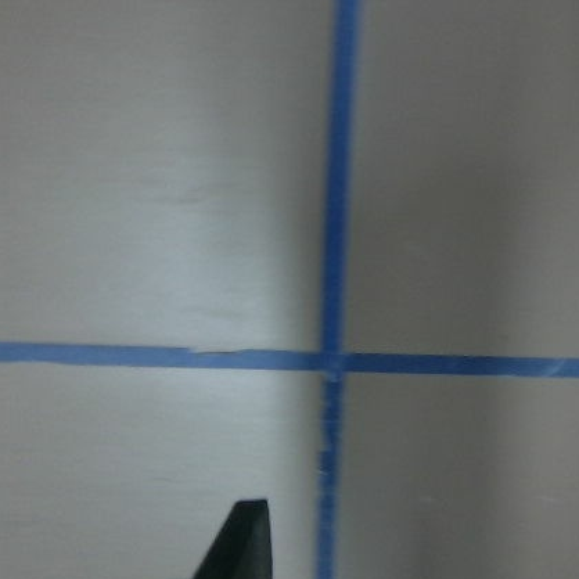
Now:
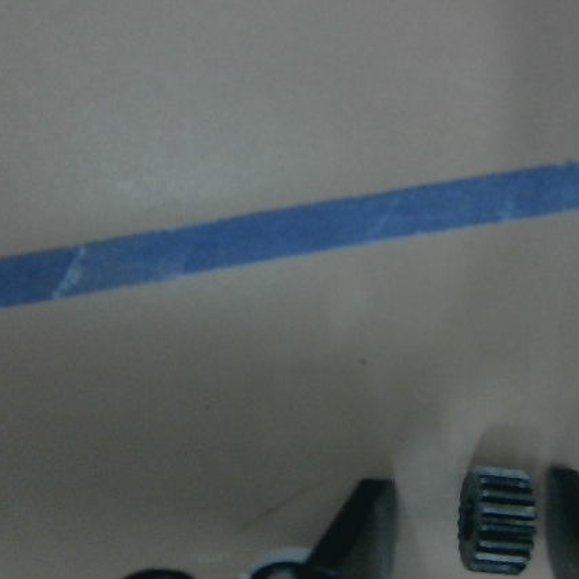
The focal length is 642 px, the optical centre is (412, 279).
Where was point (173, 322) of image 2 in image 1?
[452, 396]
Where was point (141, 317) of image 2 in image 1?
[438, 392]
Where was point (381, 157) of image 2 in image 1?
[563, 333]
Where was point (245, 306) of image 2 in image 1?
[486, 393]
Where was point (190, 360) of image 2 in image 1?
[454, 415]
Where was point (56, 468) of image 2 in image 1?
[376, 460]
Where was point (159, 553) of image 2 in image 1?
[413, 510]
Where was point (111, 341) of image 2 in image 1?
[421, 402]
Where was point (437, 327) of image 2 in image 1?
[574, 413]
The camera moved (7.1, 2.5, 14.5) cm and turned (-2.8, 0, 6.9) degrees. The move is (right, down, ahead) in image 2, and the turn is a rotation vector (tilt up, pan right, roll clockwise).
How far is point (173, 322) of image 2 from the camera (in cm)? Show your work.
Match in image 1: (452, 396)
Lens distortion: small
Without the rotation = (452, 396) rotated by (2.8, 0, -6.9) degrees = (463, 358)
Parallax in x = 463 - 173 = 290 px
Pixels from centre = 463 - 412 = 51 px
Depth = (focal length * move right - pixels from centre * move ahead) / parallax = (642 * 7.1 - 51 * 14.5) / 290 = (4558.2 - 739.5) / 290 = 3818.7 / 290 = 13.2 cm
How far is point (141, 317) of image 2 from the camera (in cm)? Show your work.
Match in image 1: (438, 392)
Lens distortion: small
Without the rotation = (438, 392) rotated by (2.8, 0, -6.9) degrees = (449, 356)
Parallax in x = 449 - 141 = 308 px
Pixels from centre = 449 - 412 = 37 px
Depth = (focal length * move right - pixels from centre * move ahead) / parallax = (642 * 7.1 - 37 * 14.5) / 308 = (4558.2 - 536.5) / 308 = 4021.7 / 308 = 13.1 cm
